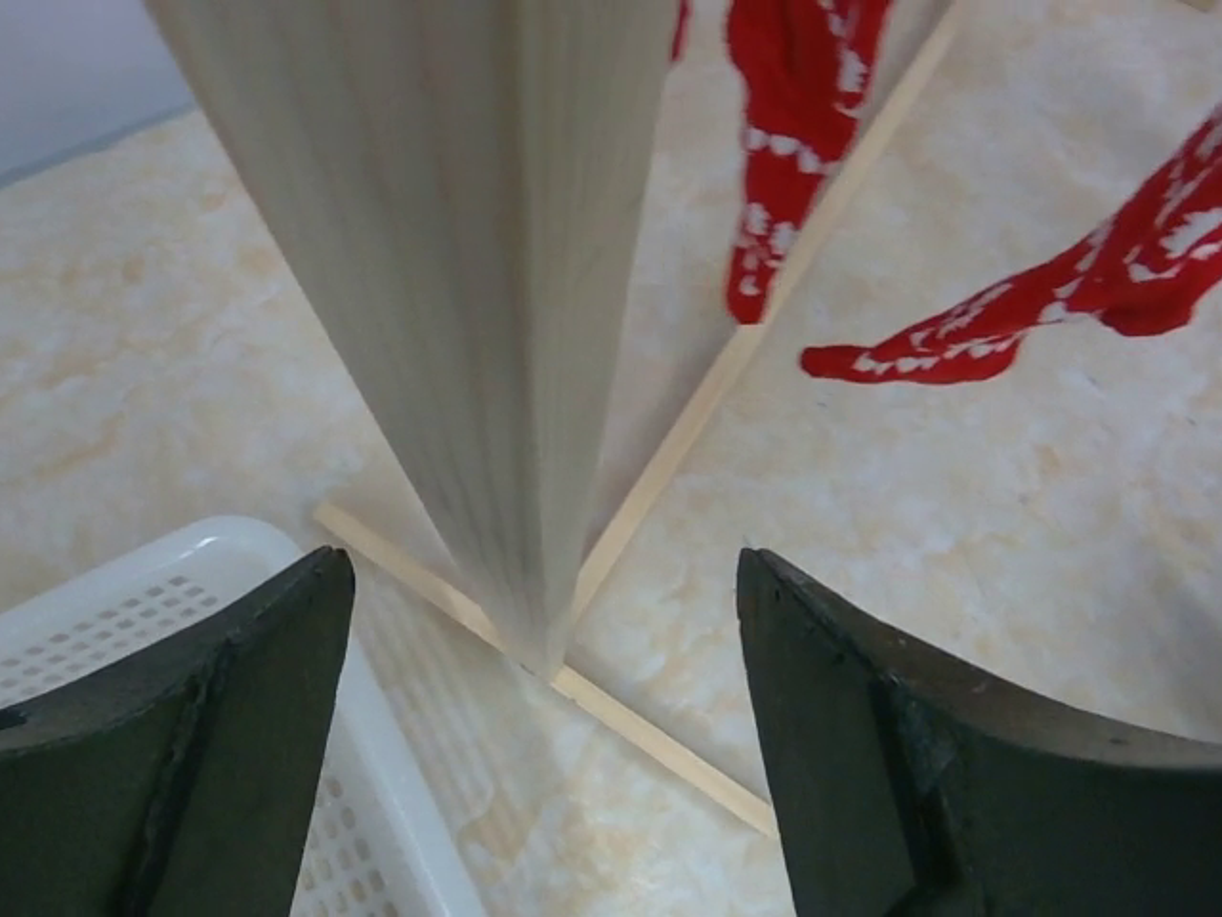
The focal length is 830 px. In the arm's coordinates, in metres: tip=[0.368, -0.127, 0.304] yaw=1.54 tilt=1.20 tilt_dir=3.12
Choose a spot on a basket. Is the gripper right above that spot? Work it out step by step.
Basket: pixel (79, 629)
Going straight down, the gripper lands at: (549, 678)
Offset right in the image ≈ -0.192 m
Offset up in the image ≈ 0.012 m
Image right, in the arm's axes = (cos(yaw), sin(yaw)) = (cos(1.54), sin(1.54)) = (0.031, 1.000)
Image up, in the arm's axes = (-sin(yaw), cos(yaw)) = (-1.000, 0.031)
Move = offset right × image right + offset up × image up = -0.192 × (0.031, 1.000) + 0.012 × (-1.000, 0.031) = (-0.018, -0.192) m
New position = tip + move = (0.368, -0.127) + (-0.018, -0.192) = (0.350, -0.319) m
Length of the move = √((-0.018)² + (-0.192)²) = 0.193 m
Lined up (within 0.02 m)? 0.193 ≥ 0.02, so no
